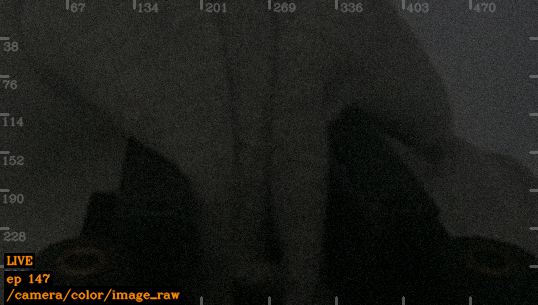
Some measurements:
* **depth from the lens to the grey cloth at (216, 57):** 91mm
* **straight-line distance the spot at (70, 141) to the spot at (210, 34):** 42mm
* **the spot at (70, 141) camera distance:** 118mm
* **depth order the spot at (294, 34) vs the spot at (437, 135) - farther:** the spot at (437, 135)
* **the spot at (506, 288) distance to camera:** 71mm
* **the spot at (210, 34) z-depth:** 92mm
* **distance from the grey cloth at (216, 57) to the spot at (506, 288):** 46mm
